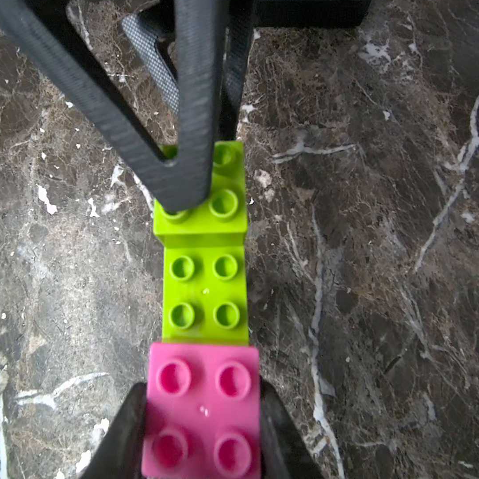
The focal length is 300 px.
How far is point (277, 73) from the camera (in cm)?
28.2
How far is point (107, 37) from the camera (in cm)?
31.0
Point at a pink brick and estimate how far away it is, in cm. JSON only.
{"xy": [201, 436], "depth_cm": 7.8}
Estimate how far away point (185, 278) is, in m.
0.103
